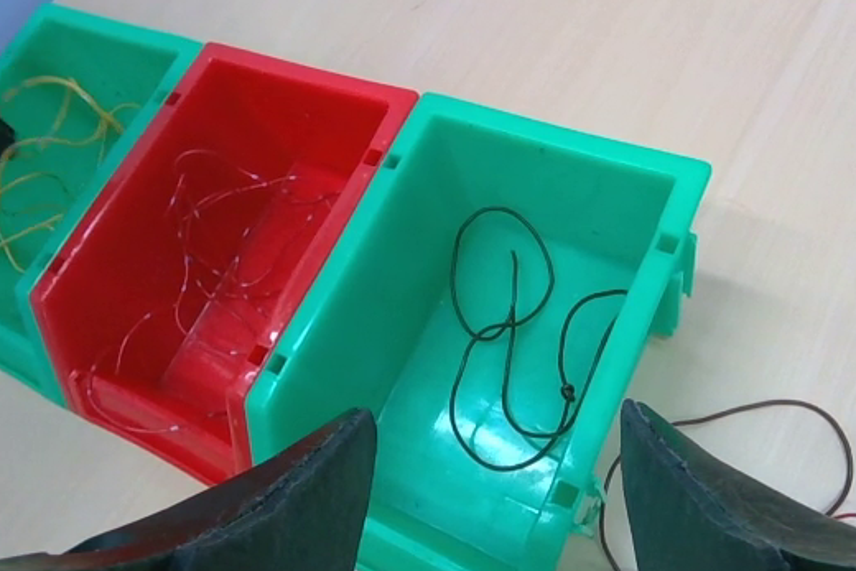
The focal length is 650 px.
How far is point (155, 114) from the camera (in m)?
0.293
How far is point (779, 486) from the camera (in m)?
0.256
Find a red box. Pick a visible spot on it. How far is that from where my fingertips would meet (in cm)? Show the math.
Where the fingertips would meet: at (495, 421), depth ≈ 14.9 cm
Red box: at (173, 290), depth ≈ 31.5 cm
Ahead = object depth − fingertip depth = 31.5 − 14.9 = 16.6 cm
Right of the fingertips ≈ -16.3 cm
Down from the fingertips ≈ -4.2 cm
Distance = √(ahead² + right² + down²) = √(16.6² + (-16.3)² + (-4.2)²) = 23.6 cm
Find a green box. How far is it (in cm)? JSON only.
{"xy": [461, 537], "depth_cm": 26.9}
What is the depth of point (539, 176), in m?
0.264
